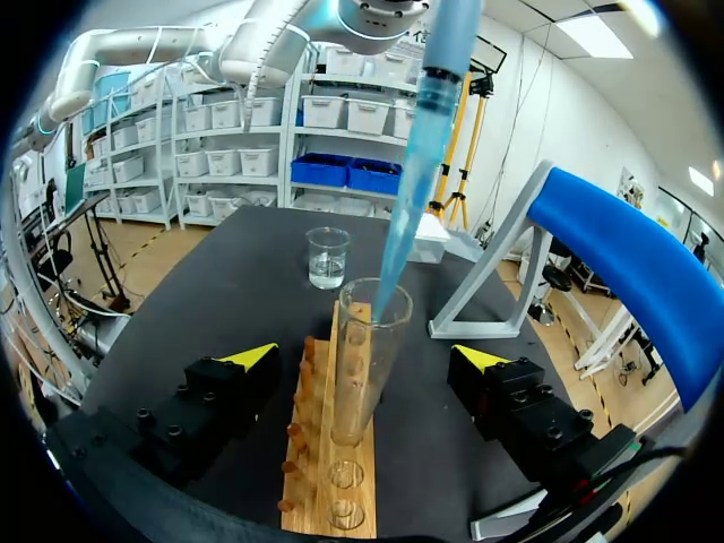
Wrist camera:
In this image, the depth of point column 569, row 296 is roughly 188 cm.
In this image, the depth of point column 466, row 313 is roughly 38 cm.
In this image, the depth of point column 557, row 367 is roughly 115 cm.
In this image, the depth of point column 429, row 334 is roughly 33 cm.
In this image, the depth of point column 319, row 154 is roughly 200 cm.
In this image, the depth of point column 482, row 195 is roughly 223 cm.
